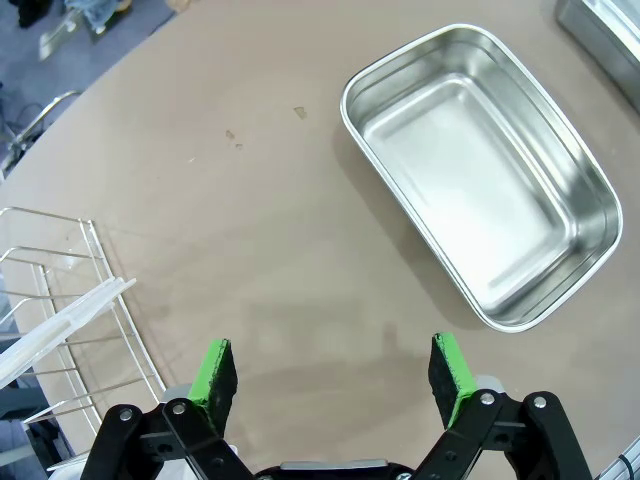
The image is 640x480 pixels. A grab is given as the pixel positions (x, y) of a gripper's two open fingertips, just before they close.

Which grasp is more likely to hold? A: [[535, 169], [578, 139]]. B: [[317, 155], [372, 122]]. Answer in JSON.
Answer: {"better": "A", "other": "off_balance"}

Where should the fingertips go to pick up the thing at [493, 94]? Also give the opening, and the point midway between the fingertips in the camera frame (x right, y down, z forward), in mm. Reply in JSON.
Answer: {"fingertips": [[395, 241], [429, 217]], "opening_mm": 27, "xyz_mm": [58, -8, 222]}

